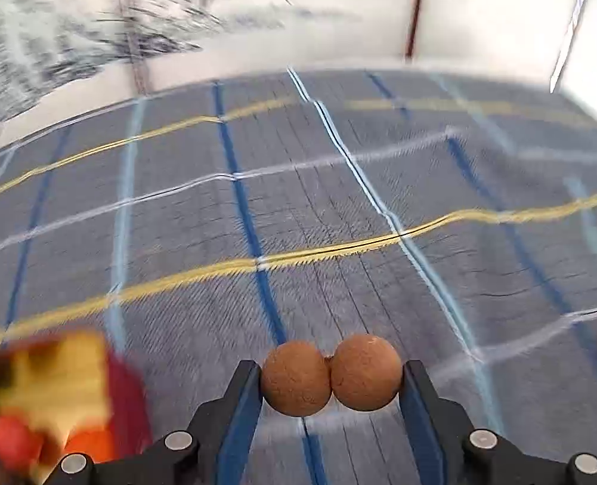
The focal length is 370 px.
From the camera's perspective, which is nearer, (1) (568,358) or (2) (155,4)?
(1) (568,358)

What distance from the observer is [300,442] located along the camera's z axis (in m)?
0.167

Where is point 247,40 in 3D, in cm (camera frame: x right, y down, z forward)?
(-9.2, -34.1, 55.0)

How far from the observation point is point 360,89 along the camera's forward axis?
1.419 ft

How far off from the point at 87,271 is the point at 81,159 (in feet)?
0.574

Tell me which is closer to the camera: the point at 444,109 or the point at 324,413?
the point at 324,413

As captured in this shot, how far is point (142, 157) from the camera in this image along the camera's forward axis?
34.1cm

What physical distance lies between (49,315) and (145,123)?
254mm

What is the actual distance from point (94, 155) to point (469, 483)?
421 mm

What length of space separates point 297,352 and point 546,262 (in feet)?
0.781

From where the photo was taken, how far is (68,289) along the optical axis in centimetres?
23.6

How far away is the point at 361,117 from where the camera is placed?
0.379m

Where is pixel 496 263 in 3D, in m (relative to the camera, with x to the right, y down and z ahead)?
(0.145, 0.013, 0.243)

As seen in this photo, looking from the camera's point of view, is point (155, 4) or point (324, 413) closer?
point (324, 413)

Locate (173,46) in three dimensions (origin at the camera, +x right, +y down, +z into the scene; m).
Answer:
(-0.210, -0.326, 0.522)

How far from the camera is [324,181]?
306 millimetres

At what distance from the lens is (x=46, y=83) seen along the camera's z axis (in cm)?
46.4

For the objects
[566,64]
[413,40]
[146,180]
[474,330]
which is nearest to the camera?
[474,330]

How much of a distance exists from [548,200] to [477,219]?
96 mm

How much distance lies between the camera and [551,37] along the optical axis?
25.39 inches

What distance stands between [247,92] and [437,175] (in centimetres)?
25.4

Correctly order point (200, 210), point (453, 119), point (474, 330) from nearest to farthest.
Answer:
point (474, 330) → point (200, 210) → point (453, 119)

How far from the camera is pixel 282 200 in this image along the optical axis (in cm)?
28.9
